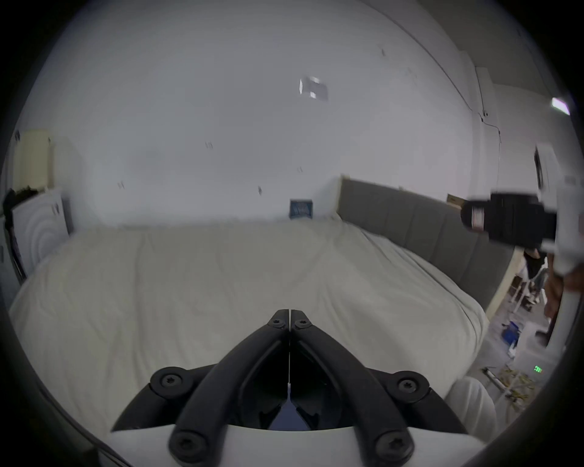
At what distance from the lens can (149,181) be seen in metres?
0.821

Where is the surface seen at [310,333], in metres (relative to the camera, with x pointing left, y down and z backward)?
(-0.009, 0.050, -0.079)

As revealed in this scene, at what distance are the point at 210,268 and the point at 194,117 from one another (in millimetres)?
929

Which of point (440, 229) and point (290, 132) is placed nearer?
point (440, 229)

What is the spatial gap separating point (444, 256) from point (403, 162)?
1388mm

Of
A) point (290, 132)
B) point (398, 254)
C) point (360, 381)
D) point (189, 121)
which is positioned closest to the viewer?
point (360, 381)

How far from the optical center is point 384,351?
29.7 cm

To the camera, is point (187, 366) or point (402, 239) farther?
point (402, 239)

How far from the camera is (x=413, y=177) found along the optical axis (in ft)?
5.263

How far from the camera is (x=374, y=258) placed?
26.74 inches

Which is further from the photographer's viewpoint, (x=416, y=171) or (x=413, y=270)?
(x=416, y=171)

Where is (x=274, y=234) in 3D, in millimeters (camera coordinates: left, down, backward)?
(92, -1, -877)

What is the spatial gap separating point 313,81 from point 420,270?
1358 millimetres

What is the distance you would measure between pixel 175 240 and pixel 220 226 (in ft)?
0.910

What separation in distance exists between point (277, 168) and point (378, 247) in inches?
31.36

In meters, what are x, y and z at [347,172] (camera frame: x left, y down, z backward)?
(-0.444, -0.505, -1.305)

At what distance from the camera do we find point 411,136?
4.573 ft

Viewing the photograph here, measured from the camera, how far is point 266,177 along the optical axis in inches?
43.56

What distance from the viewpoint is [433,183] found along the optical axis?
180.5cm

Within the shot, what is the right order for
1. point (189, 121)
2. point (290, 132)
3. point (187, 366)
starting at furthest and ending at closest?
point (290, 132), point (189, 121), point (187, 366)

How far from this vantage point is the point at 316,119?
106.1 cm

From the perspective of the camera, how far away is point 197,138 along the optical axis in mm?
853

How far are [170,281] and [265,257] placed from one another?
0.344 meters
